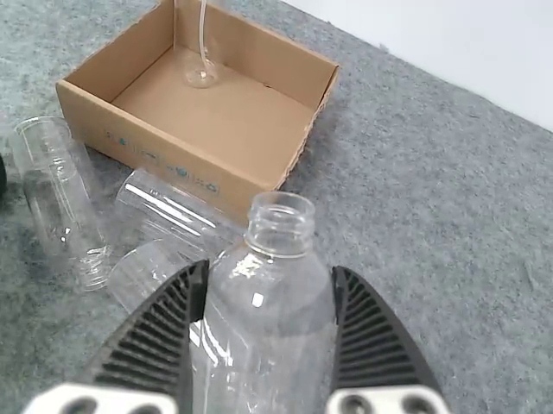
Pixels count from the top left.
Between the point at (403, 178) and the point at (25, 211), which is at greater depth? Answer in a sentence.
Between the point at (403, 178) and the point at (25, 211), the greater distance from the camera belongs to the point at (403, 178).
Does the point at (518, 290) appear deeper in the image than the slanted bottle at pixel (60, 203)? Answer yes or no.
yes
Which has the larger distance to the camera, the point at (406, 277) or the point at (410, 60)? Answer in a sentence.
Measured from the camera, the farther of the point at (406, 277) and the point at (410, 60) is the point at (410, 60).
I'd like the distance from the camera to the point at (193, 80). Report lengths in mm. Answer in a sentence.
Along the camera's viewing axis, the point at (193, 80) is 358 mm out.
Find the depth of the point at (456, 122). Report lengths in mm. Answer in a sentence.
The distance from the camera to the point at (456, 122) is 415 mm.
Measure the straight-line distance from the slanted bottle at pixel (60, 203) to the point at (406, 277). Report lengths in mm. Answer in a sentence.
The distance of the slanted bottle at pixel (60, 203) from the point at (406, 277) is about 251 mm.
